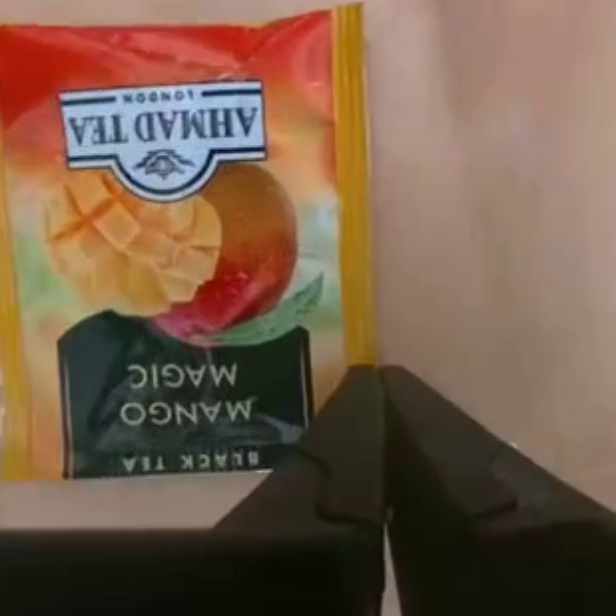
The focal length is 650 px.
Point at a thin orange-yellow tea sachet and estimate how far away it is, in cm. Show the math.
Position in the image: (172, 160)
Edges: (159, 27), (179, 471)
Span in pixels = sqrt((179 - 159)^2 + (471 - 27)^2) = 444 px
True span: about 6.9 cm
Distance from the camera = focal length * true span / span in pixels = 650 * 6.9 / 444 = 10.1 cm
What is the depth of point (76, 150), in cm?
9.8
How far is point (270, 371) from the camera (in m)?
0.102
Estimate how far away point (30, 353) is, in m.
0.103
